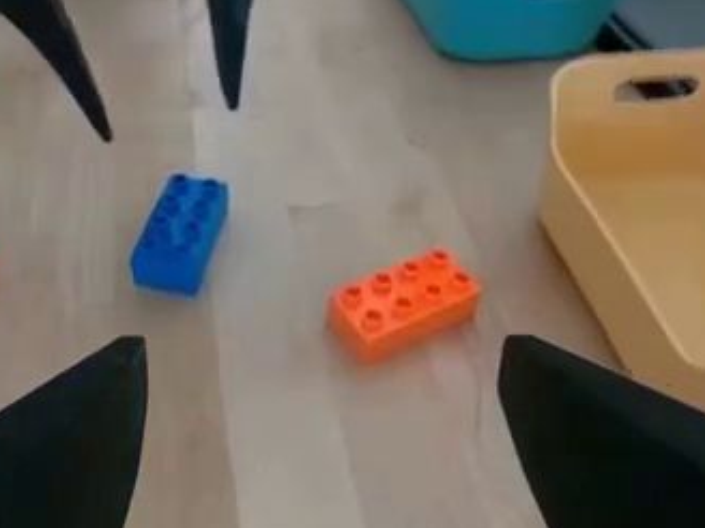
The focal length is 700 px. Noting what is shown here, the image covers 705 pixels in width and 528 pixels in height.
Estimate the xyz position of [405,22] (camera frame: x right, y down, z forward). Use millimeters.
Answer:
(38, -180, 521)

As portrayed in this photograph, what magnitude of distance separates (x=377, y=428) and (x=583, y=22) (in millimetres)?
323

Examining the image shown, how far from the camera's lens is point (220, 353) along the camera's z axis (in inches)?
12.09

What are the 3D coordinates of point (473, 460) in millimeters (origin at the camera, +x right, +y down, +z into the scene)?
(47, 78, 287)

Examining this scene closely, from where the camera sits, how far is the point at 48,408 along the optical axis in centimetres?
7.4

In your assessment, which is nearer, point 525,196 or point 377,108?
point 525,196

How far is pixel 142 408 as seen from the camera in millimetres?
99

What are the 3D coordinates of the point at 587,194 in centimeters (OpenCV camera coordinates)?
(12.5, -3.8, 39.5)

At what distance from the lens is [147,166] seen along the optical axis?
385 millimetres

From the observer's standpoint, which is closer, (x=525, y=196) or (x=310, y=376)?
(x=310, y=376)

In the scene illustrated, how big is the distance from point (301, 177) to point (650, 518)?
0.329 meters

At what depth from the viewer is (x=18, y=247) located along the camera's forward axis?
1.093 feet

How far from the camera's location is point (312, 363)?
12.14 inches

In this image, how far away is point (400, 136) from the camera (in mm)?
426

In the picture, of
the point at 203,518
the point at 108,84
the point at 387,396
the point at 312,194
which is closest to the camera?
the point at 203,518

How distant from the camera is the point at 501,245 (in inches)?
14.59

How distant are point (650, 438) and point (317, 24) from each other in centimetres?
47.9

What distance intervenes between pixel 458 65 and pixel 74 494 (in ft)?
1.487

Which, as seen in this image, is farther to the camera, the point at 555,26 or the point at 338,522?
the point at 555,26

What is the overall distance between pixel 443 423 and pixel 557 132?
0.535 feet

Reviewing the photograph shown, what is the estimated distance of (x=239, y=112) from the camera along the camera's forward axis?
428 mm

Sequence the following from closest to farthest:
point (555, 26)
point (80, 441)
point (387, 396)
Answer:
1. point (80, 441)
2. point (387, 396)
3. point (555, 26)

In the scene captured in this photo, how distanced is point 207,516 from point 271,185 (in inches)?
7.39
